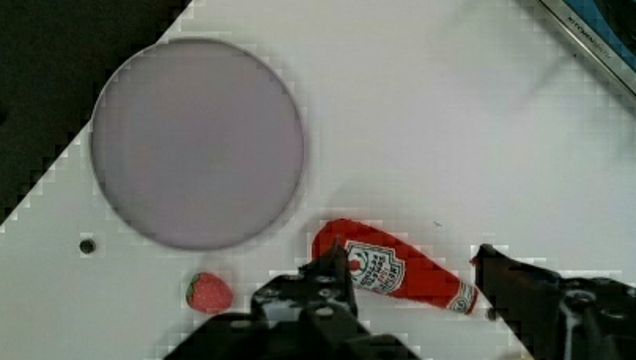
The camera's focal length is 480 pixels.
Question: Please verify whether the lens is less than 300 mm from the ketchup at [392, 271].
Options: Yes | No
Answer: No

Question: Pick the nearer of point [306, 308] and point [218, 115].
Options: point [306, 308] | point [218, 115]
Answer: point [306, 308]

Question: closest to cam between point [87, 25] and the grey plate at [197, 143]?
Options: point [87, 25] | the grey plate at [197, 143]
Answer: the grey plate at [197, 143]

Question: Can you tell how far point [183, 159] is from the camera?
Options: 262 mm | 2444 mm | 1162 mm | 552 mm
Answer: 552 mm

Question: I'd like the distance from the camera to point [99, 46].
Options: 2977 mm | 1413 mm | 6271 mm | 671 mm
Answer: 1413 mm

